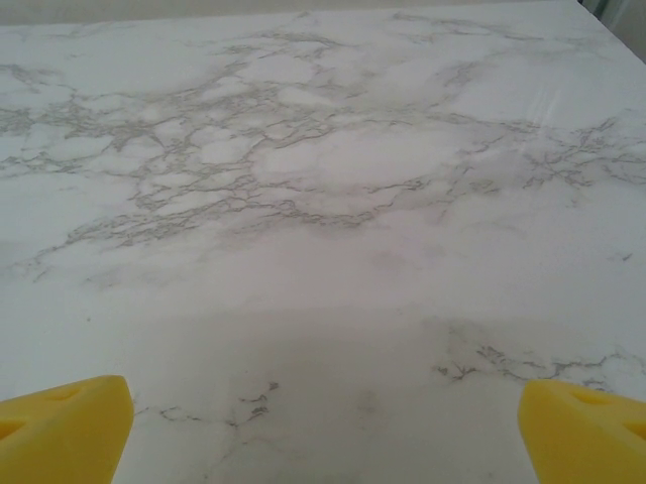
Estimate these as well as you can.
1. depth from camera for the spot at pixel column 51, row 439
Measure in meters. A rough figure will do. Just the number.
0.07
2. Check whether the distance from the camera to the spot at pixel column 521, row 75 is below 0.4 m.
yes
